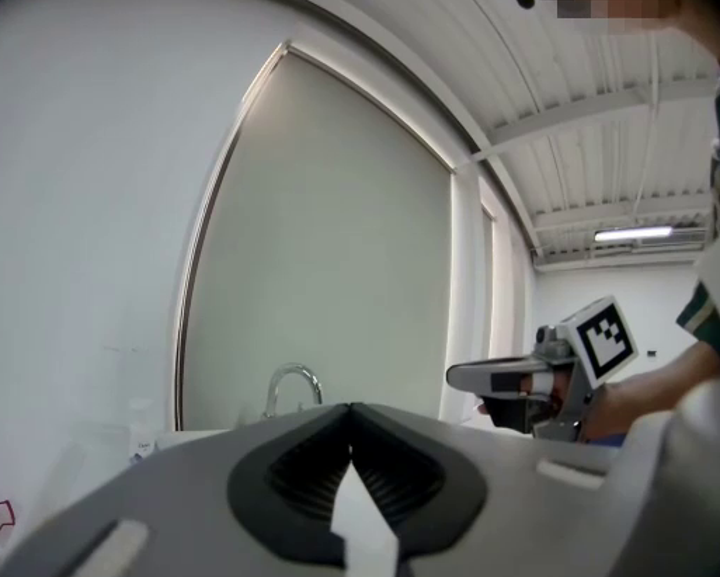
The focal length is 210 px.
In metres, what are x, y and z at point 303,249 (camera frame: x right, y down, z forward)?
(-0.208, -0.150, 0.770)

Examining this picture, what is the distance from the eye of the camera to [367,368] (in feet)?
3.01

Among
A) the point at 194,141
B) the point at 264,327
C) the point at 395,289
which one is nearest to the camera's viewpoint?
the point at 194,141

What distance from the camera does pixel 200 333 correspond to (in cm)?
51.8

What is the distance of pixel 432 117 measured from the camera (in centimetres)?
125.8

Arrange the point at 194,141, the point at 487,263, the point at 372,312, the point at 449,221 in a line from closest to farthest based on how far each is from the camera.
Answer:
the point at 194,141, the point at 372,312, the point at 449,221, the point at 487,263

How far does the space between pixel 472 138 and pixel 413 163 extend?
708 mm

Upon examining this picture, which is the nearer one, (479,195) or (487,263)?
(479,195)

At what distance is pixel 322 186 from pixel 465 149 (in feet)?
4.83

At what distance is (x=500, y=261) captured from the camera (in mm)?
2196

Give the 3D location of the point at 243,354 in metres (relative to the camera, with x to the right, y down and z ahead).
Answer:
(-0.369, 0.207, 0.592)

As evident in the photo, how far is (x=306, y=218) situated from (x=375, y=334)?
0.59 m

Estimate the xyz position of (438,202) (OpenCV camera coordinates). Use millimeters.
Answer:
(580, -633, 1480)

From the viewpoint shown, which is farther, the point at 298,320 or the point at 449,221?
the point at 449,221

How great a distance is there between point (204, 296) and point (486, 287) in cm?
228.1

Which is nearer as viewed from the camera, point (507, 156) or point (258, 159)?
point (258, 159)

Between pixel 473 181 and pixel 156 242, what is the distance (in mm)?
2068

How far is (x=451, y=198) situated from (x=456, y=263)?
0.56 metres

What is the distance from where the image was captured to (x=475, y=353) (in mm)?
1383

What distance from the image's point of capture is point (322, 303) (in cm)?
79.8

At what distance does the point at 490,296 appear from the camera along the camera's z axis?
2.08 meters

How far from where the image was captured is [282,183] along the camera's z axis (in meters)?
0.73

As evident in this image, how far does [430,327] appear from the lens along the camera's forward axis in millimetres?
1277
